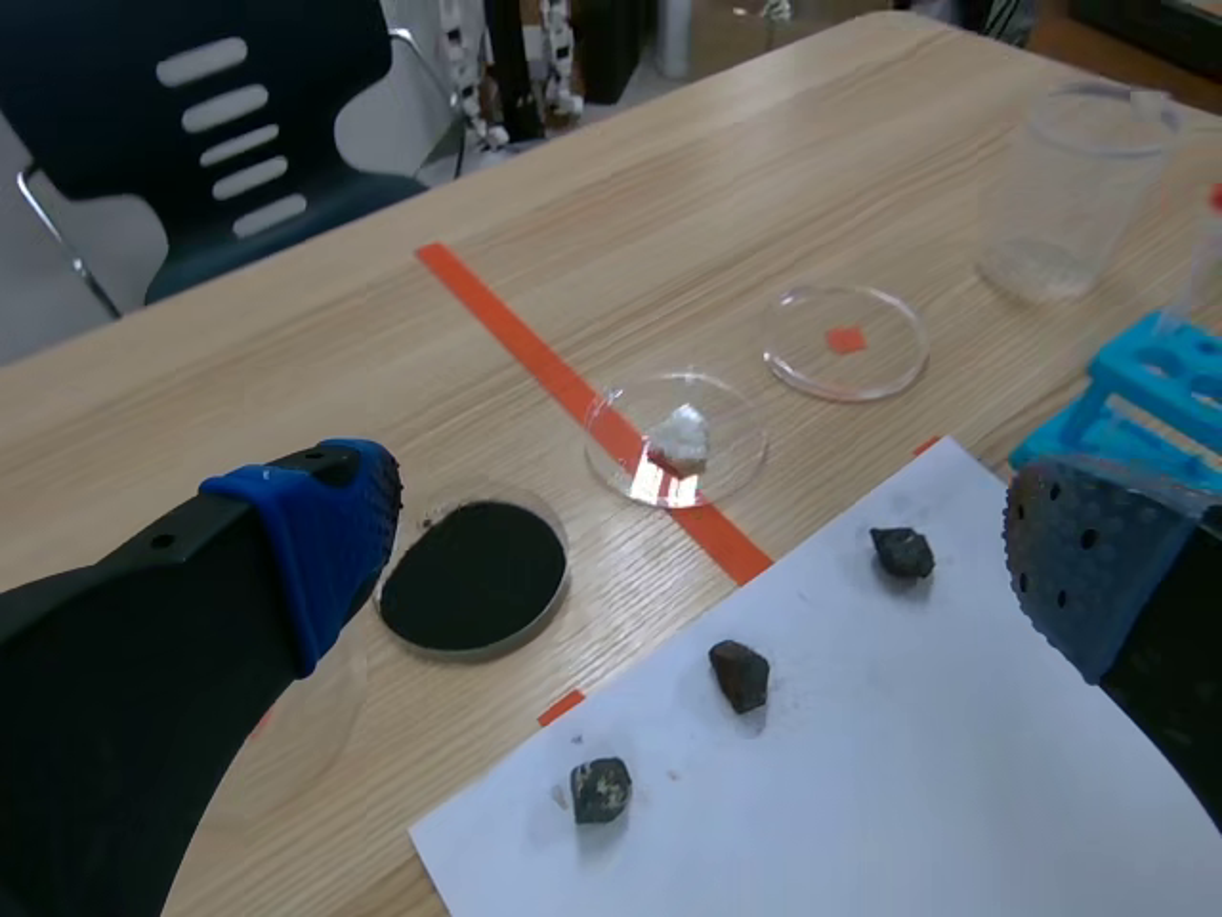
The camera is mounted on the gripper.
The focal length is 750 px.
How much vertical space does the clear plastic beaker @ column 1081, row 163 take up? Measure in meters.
0.090 m
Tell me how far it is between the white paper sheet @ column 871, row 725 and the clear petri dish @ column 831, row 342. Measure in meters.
0.217 m
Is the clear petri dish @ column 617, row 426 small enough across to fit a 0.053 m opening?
no
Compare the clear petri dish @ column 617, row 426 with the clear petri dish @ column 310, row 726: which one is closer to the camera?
the clear petri dish @ column 310, row 726
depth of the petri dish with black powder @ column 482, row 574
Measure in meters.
0.332 m
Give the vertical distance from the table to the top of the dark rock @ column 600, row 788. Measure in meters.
0.024 m
